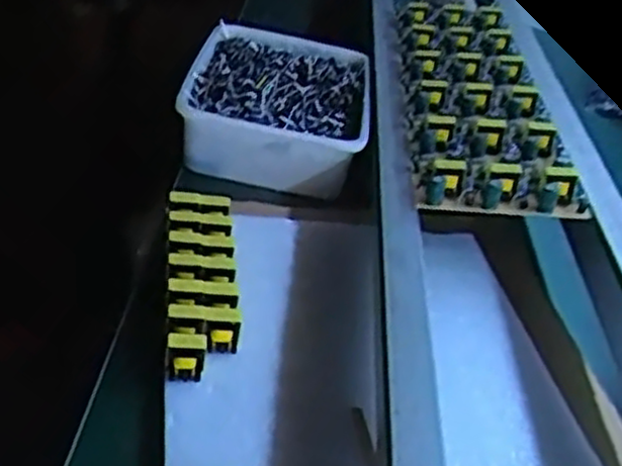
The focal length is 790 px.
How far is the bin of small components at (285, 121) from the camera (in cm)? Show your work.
Edge pixels: (178, 92), (369, 135)
Actual span ≈ 17.2 cm
Span in the image = √((369 - 178)² + (135 - 92)²) = 196 px
Distance from the camera = focal length · actual span / span in the image = 790 · 17.2 / 196 = 69.3 cm
